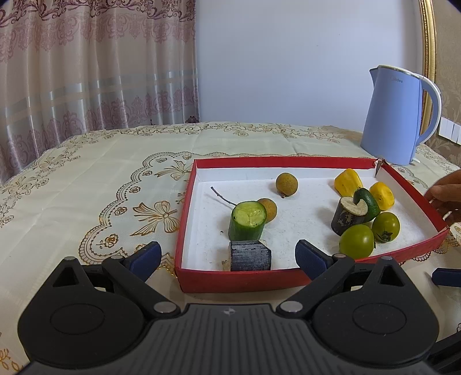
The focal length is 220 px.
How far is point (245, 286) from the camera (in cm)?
15.0
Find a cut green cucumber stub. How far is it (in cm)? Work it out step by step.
Location: (248, 215)
Edge pixels: (230, 218), (263, 224)
Size in pixels = sqrt((263 - 230)^2 + (224 - 218)^2) = 34 px
Physical size: about 3.0 cm
Distance = focal length * physical size / size in pixels = 220 * 3.0 / 34 = 19.4 cm
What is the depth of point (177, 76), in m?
1.090
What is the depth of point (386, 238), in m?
0.183
